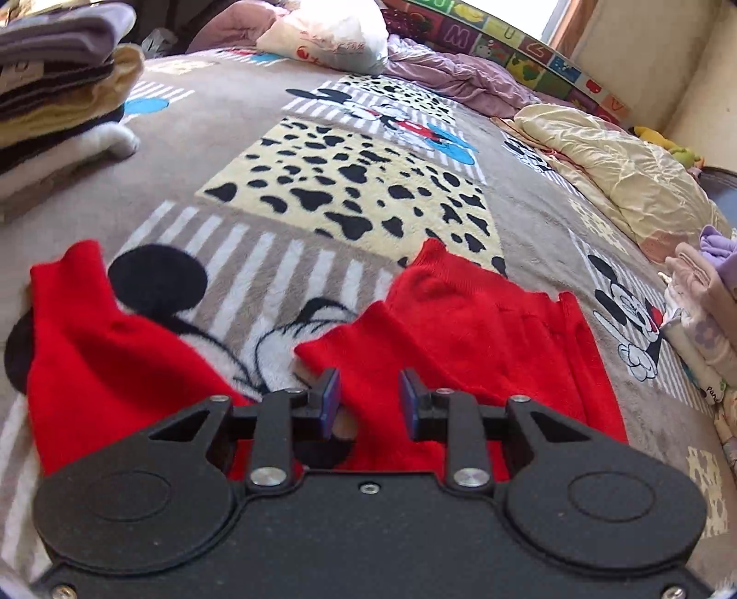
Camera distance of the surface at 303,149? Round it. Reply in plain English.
About 38 centimeters.
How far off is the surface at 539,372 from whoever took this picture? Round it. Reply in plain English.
Estimated at 24 centimeters.
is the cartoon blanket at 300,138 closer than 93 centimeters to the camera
yes
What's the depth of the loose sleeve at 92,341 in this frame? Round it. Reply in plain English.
Close to 14 centimeters.
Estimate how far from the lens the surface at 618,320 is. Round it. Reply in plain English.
37 centimeters.
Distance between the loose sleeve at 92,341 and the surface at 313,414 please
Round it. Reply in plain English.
roughly 14 centimeters
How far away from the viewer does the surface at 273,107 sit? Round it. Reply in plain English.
Maybe 46 centimeters.
